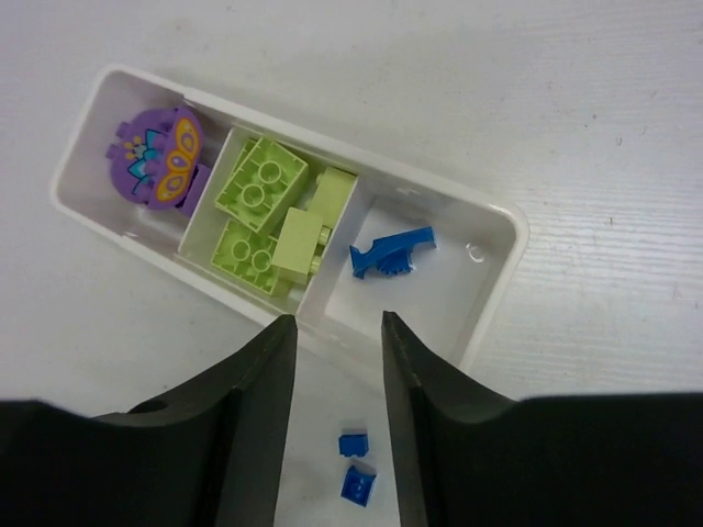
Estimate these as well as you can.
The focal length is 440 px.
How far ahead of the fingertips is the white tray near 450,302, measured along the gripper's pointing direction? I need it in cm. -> about 6.0 cm
